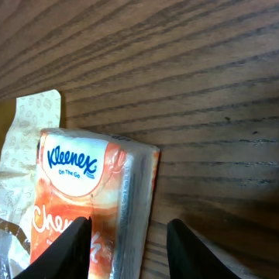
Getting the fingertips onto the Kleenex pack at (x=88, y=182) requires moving 1.7 centimeters to the left, 1.2 centimeters up and 1.3 centimeters forward.
